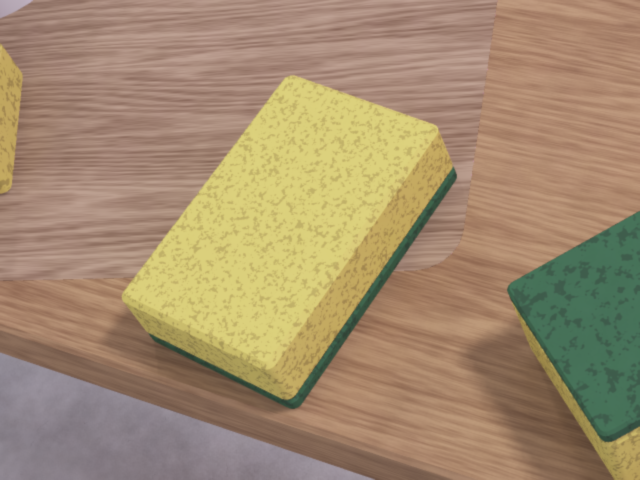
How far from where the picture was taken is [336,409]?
565 millimetres

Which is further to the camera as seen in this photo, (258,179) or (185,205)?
(185,205)

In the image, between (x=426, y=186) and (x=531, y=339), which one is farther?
(x=426, y=186)

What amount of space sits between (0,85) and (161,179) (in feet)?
0.288

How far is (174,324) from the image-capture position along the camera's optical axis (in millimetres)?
570

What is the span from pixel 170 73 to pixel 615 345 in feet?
0.855

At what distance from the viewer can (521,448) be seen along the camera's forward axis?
53.5 centimetres

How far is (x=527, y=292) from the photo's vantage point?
52.1 cm

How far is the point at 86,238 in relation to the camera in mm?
647

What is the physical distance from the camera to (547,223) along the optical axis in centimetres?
58.1

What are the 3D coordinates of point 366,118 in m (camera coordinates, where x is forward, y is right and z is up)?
(0.594, 0.017, 0.044)

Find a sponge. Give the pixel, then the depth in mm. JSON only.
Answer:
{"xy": [292, 238], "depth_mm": 573}

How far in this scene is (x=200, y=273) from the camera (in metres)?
0.577

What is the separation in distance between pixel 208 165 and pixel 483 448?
0.177 meters

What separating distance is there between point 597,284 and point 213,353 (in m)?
0.139

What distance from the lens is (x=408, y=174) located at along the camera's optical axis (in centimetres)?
57.5

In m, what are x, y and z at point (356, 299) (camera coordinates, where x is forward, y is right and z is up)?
(0.575, 0.013, -0.021)

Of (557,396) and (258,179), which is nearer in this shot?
(557,396)
